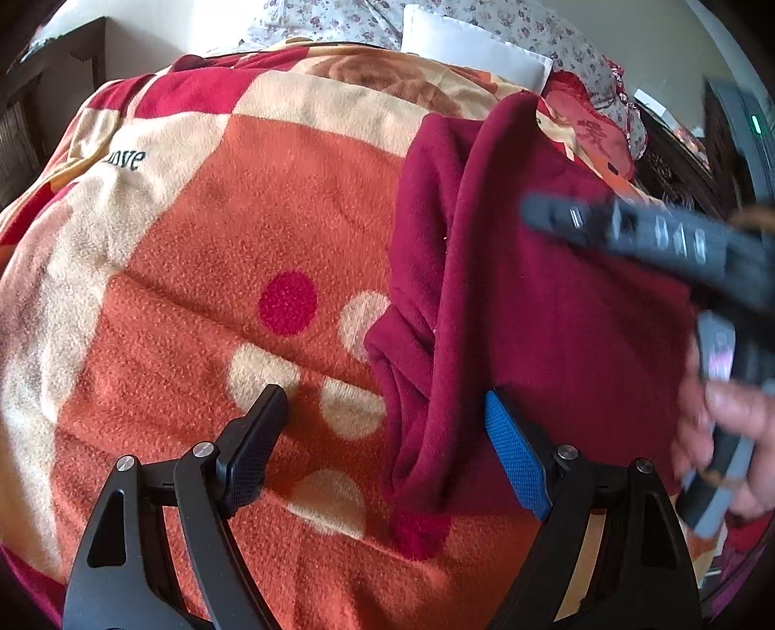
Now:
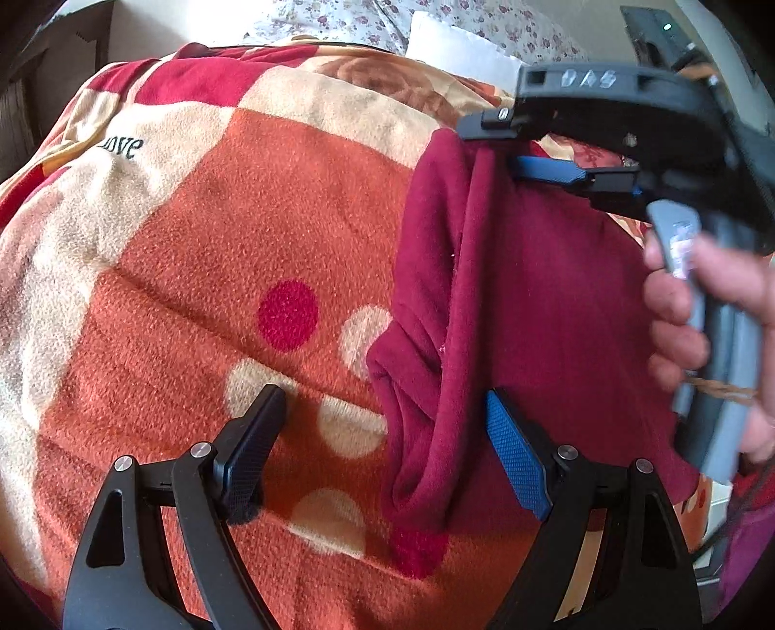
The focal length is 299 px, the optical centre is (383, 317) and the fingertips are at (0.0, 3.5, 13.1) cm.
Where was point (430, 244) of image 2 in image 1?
[422, 228]
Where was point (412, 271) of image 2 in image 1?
[406, 256]
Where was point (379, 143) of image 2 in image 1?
[370, 136]
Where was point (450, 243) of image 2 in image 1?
[443, 227]
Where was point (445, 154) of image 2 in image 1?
[434, 139]
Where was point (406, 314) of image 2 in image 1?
[401, 298]
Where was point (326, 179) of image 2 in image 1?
[321, 175]
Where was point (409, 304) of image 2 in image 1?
[403, 287]
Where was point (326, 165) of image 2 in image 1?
[321, 161]
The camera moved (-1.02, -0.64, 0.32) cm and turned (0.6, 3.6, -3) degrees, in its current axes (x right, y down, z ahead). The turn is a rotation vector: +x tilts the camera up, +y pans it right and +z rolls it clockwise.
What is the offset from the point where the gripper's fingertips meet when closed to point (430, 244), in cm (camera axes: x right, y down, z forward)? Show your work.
Same point in image 1: (422, 228)
Lens distortion: small
Corrected for the turn = (422, 228) rotated by (-0.6, -3.6, 3) degrees = (407, 234)
Shift in x = 407 - 430 = -23 px
Pixels from centre = 407 - 383 = 24 px
Depth = (focal length * move right - pixels from centre * move ahead) / shift = (299 * (-1.02) - 24 * 0.32) / (-23) = (-304.98 - 7.68) / (-23) = -312.66 / (-23) = 13.6 cm
Right of the camera = (x - centre x) * depth / focal length = (430 - 383) * 13.6 / 299 = 2.1 cm
Down from the camera = (y - centre y) * depth / focal length = (244 - 317) * 13.6 / 299 = -3.3 cm
Offset = (right, down, depth) - fingertips = (2.1, -3.3, 13.6) - (0.0, 3.5, 13.1) = (2.1, -6.8, 0.5) cm
Would closing now pinch that exact spot? no
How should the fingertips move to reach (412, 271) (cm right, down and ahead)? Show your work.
Same point in image 1: (406, 256)
Lens distortion: small
Corrected for the turn = (406, 256) rotated by (-0.6, -3.6, 3) degrees = (390, 260)
Shift in x = 390 - 412 = -22 px
Pixels from centre = 390 - 383 = 7 px
Depth = (focal length * move right - pixels from centre * move ahead) / shift = (299 * (-1.02) - 7 * 0.32) / (-22) = (-304.98 - 2.24) / (-22) = -307.22 / (-22) = 14.0 cm
Right of the camera = (x - centre x) * depth / focal length = (412 - 383) * 14.0 / 299 = 1.4 cm
Down from the camera = (y - centre y) * depth / focal length = (271 - 317) * 14.0 / 299 = -2.2 cm
Offset = (right, down, depth) - fingertips = (1.4, -2.2, 14.0) - (0.0, 3.5, 13.1) = (1.4, -5.7, 0.9) cm
Would closing now pinch that exact spot? no
